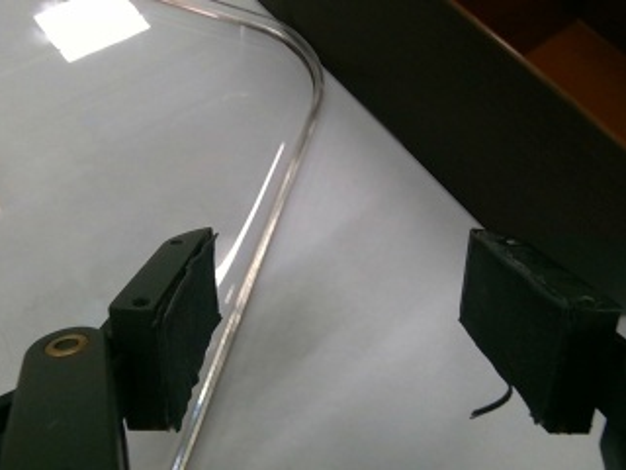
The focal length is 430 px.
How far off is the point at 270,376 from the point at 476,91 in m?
0.111

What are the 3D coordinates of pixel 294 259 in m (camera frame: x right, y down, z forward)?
(-0.007, 0.009, 0.153)

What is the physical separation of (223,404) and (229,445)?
12mm

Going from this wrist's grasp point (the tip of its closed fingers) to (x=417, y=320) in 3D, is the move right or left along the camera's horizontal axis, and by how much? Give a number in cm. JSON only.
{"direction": "right", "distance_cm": 3.0}

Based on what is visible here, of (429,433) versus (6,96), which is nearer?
(429,433)

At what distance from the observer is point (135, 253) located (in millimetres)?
148

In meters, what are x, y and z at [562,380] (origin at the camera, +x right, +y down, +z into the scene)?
(0.040, 0.023, 0.069)

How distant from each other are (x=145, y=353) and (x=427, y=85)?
0.126 m

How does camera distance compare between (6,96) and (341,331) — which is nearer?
(341,331)

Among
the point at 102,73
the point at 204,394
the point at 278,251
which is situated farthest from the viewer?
the point at 102,73

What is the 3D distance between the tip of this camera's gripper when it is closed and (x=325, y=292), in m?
0.038

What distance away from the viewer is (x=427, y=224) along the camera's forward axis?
0.164 meters

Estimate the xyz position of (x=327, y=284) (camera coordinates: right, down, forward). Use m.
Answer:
(0.005, 0.018, 0.151)

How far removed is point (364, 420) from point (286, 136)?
4.33 inches

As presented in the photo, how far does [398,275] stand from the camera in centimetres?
15.5

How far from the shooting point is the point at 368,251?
0.517ft

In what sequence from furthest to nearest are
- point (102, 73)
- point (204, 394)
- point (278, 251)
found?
point (102, 73), point (278, 251), point (204, 394)

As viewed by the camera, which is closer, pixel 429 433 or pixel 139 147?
pixel 429 433

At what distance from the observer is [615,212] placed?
118 mm

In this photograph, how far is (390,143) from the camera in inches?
6.97

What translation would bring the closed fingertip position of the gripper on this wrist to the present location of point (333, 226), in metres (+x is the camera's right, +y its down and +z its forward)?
(0.001, -0.011, 0.046)

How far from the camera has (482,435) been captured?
0.136m

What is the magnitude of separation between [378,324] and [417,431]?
0.117ft

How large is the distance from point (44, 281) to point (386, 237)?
0.397 feet

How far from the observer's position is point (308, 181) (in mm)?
167

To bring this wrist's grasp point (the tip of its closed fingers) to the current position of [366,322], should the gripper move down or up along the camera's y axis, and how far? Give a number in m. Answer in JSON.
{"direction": "down", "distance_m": 0.022}

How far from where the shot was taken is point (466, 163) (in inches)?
6.03
